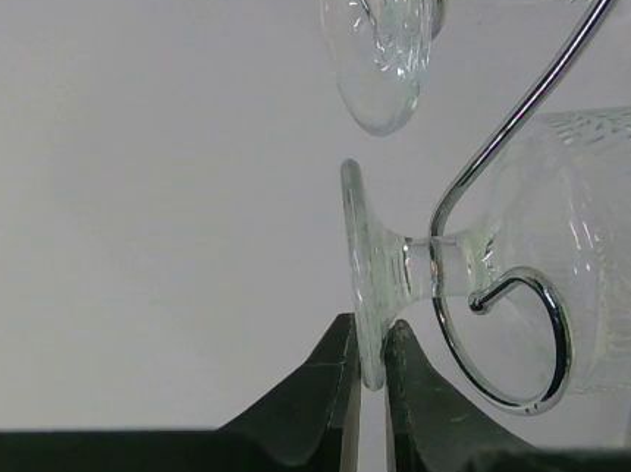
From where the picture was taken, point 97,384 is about 50 cm away.
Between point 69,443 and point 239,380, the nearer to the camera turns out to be point 69,443.
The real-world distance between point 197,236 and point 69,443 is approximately 43 cm.
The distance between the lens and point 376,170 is 46 cm.
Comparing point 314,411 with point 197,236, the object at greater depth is point 197,236.
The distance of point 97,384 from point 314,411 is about 46 cm.
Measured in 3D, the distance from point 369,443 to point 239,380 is 15 cm.
